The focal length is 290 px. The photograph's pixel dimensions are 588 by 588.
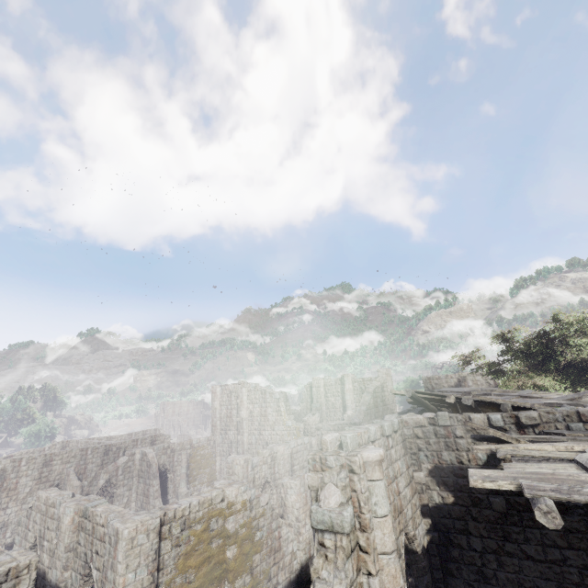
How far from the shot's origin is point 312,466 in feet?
22.9

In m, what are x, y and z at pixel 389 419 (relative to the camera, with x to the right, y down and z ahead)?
(3.38, 4.46, 10.46)

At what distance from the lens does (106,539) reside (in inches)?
454

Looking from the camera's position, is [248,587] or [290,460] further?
[290,460]

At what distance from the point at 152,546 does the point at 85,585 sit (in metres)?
4.21

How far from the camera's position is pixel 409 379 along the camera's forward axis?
72.6m

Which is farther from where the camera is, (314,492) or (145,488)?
(145,488)

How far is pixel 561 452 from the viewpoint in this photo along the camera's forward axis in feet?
22.6

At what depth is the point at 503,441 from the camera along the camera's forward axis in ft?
27.8

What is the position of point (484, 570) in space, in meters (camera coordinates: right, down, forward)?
(6.06, 8.78, 9.35)

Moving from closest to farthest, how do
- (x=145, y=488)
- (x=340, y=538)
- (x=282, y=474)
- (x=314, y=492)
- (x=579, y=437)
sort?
(x=340, y=538)
(x=314, y=492)
(x=579, y=437)
(x=282, y=474)
(x=145, y=488)

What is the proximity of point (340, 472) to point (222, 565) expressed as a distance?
36.3ft

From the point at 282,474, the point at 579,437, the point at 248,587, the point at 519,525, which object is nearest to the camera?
the point at 579,437

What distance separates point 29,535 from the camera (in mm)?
15922

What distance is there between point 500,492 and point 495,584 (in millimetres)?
2639

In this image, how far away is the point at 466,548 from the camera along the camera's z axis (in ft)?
31.9

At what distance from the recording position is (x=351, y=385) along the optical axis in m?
37.4

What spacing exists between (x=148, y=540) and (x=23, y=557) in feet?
12.3

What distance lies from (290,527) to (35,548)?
44.9 ft

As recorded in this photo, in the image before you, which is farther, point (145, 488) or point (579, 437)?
point (145, 488)

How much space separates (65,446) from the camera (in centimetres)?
3516

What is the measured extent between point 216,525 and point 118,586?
4221 mm

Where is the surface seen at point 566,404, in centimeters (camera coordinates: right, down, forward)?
(1220, 496, 1316)
